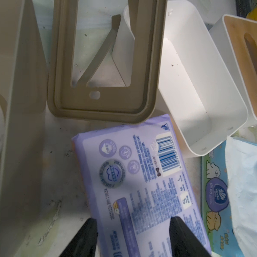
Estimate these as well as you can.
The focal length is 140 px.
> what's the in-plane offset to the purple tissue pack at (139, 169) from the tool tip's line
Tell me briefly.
Correction is 0.5 cm right and 1.5 cm up.
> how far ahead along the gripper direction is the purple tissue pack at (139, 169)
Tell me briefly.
The purple tissue pack at (139, 169) is 3.0 cm ahead.
